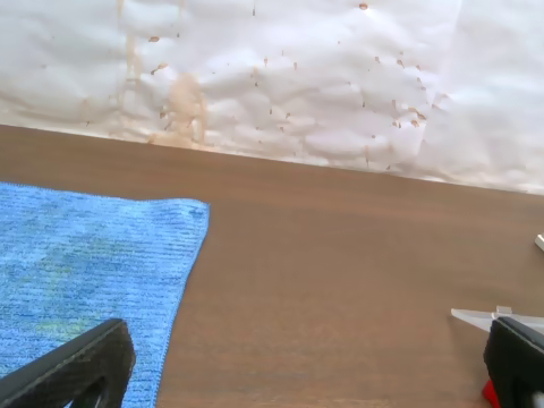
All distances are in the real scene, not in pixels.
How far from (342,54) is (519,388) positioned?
21.67 inches

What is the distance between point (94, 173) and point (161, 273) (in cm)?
22.8

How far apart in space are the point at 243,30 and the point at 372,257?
1.230ft

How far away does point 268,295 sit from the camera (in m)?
0.349

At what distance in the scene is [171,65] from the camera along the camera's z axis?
565 mm

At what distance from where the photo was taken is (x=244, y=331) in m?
0.309

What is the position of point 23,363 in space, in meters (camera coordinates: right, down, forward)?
(-0.169, 0.109, 0.262)

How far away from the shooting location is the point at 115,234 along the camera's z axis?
0.398 meters

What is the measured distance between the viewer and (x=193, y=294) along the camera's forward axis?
33.9 centimetres

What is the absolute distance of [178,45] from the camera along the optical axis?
0.552 metres

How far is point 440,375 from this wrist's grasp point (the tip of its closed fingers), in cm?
25.7

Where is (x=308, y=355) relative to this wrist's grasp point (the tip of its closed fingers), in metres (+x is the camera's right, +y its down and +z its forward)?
(0.022, 0.087, 0.199)

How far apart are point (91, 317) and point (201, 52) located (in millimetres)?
408

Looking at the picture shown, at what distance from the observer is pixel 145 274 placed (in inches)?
13.77

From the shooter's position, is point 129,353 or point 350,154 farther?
point 350,154

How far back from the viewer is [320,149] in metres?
0.621

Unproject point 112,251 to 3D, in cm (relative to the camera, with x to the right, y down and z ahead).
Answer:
(-15.6, 4.6, 37.4)

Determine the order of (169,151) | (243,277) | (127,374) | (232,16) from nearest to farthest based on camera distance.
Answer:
1. (127,374)
2. (243,277)
3. (232,16)
4. (169,151)

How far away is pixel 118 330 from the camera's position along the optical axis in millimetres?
97

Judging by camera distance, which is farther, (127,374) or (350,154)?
(350,154)

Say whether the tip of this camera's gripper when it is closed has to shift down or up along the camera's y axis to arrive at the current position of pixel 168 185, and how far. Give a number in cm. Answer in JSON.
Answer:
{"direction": "up", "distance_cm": 6.1}

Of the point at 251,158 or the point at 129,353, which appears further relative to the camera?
the point at 251,158

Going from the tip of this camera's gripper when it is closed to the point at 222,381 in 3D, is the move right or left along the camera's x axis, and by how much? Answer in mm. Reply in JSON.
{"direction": "left", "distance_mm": 43}

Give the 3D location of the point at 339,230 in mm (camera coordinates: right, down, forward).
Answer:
(86, 34, 460)

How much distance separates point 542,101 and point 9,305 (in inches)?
29.91

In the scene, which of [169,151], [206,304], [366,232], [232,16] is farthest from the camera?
[169,151]

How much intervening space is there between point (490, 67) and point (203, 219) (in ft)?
1.647
